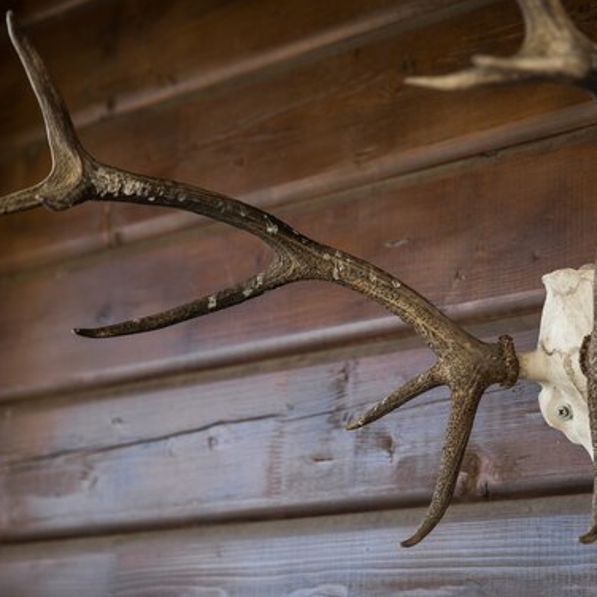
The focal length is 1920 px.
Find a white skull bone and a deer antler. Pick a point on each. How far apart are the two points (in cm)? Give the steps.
White skull bone: at (567, 364), depth ≈ 175.2 cm
Deer antler: at (285, 265), depth ≈ 182.2 cm
Difference across the image ≈ 27.7 cm
Depth difference = 182.2 - 175.2 = 7.0 cm
Straight-line distance = √(difference across the image² + depth difference²) = √(27.7² + 7.0²) = 28.6 cm
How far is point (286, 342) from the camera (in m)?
2.15
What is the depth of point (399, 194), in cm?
209.9
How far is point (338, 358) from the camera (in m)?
2.09
